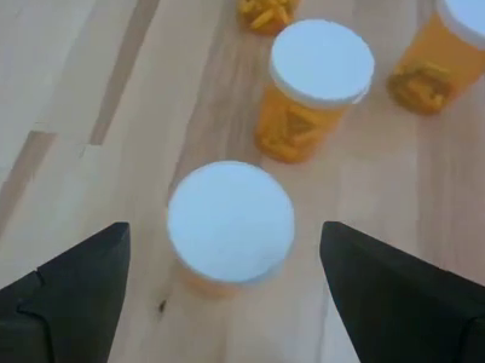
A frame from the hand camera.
Input: The white cap located at column 231, row 213 less wide than 80 millimeters?
Output: Yes.
Input: width of the round cap located at column 323, row 63? Answer in a sentence.
Output: The round cap located at column 323, row 63 is roughly 44 millimeters across.
Input: Let me know the depth of the round cap located at column 323, row 63. Answer in a sentence.
Output: Seen from the camera, the round cap located at column 323, row 63 lies at a depth of 168 millimeters.
Input: Which of the two, the pill bottle located at column 484, row 22 or the white cap located at column 231, row 213, is further from the camera? Answer in a sentence.
Output: Between the pill bottle located at column 484, row 22 and the white cap located at column 231, row 213, the greater distance from the camera belongs to the pill bottle.
